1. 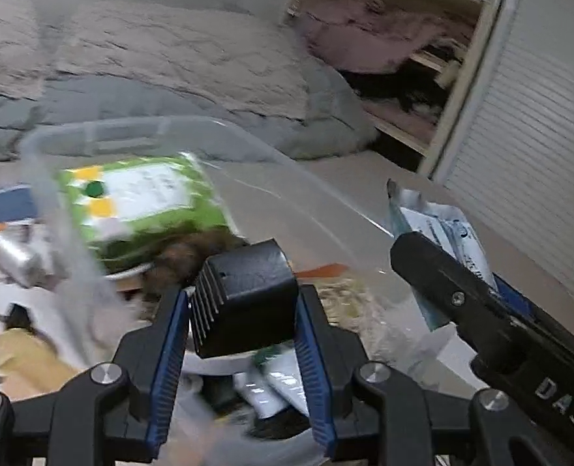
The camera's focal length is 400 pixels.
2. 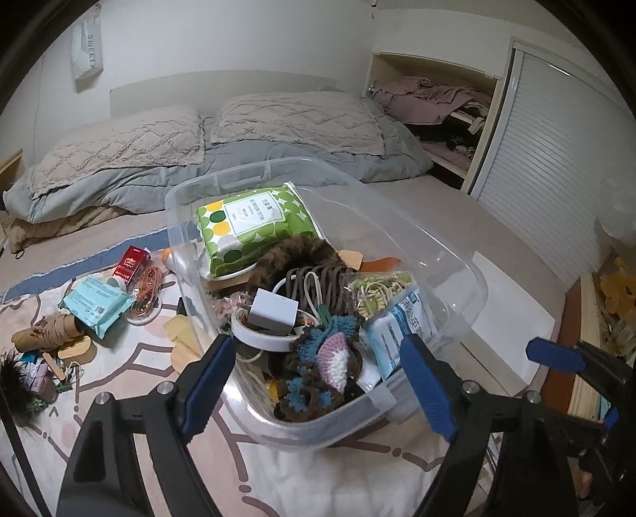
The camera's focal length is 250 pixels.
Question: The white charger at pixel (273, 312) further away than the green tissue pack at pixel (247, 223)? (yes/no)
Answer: No

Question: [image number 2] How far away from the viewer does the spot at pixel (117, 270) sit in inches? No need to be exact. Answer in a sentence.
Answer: From the lens, the spot at pixel (117, 270) is about 14 inches away.

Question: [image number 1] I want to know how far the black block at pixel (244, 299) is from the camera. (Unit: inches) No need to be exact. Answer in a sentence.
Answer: The black block at pixel (244, 299) lies at roughly 4 inches from the camera.

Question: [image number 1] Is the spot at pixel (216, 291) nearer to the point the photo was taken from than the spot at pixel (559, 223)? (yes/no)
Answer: Yes

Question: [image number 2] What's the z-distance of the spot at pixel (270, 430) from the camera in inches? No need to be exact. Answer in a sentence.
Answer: The distance from the camera to the spot at pixel (270, 430) is 4 inches.

